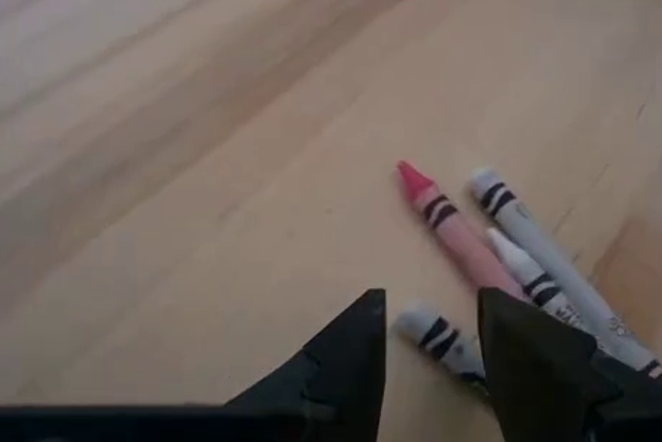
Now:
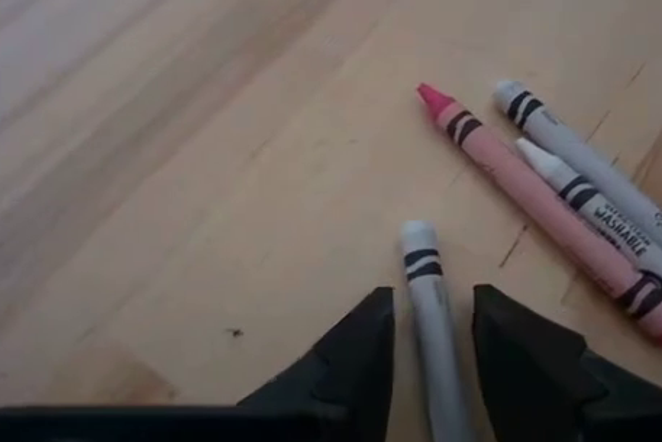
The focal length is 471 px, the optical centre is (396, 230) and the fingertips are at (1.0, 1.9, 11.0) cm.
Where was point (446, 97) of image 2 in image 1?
[426, 180]
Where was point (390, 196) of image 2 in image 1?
[362, 273]
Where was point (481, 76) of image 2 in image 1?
[459, 159]
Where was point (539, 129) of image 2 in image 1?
[510, 221]
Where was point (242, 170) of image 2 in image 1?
[217, 226]
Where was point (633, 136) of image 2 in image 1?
[593, 235]
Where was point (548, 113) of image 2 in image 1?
[519, 207]
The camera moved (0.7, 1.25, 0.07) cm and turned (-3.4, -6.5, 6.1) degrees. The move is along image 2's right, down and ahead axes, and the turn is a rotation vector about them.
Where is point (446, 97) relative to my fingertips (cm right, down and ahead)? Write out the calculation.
Same point in image 1: (426, 180)
Lens distortion: small
Corrected for the turn = (426, 180) rotated by (3.4, 6.5, -6.1) degrees = (474, 145)
Shift in y = 145 − 97 = 48 px
Pixels from centre = 145 − 230 = -85 px
Depth = (focal length × move down − pixels from centre × move ahead) / shift = (471 × 1.25 − (-85) × 0.07) / 48 = (588.75 − (-5.95)) / 48 = 594.7 / 48 = 12.4 cm
Right of the camera = (x − centre x) × depth / focal length = (446 − 396) × 12.4 / 471 = 1.3 cm
Down from the camera = (y − centre y) × depth / focal length = (97 − 230) × 12.4 / 471 = -3.5 cm
From the fingertips = (right, down, depth) − fingertips = (1.3, -3.5, 12.4) − (1.0, 1.9, 11.0) = (0.3, -5.4, 1.4) cm
Would closing now pinch that exact spot? no
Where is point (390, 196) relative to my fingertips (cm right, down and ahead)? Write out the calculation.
Same point in image 1: (362, 273)
Lens distortion: small
Corrected for the turn = (362, 273) rotated by (3.4, 6.5, -6.1) degrees = (419, 245)
Shift in y = 245 − 196 = 49 px
Pixels from centre = 245 − 230 = 15 px
Depth = (focal length × move down − pixels from centre × move ahead) / shift = (471 × 1.25 − 15 × 0.07) / 49 = (588.75 − 1.05) / 49 = 587.7 / 49 = 12.0 cm
Right of the camera = (x − centre x) × depth / focal length = (390 − 396) × 12.0 / 471 = -0.2 cm
Down from the camera = (y − centre y) × depth / focal length = (196 − 230) × 12.0 / 471 = -0.9 cm
From the fingertips = (right, down, depth) − fingertips = (-0.2, -0.9, 12.0) − (1.0, 1.9, 11.0) = (-1.2, -2.8, 1.0) cm
Would closing now pinch that exact spot? no
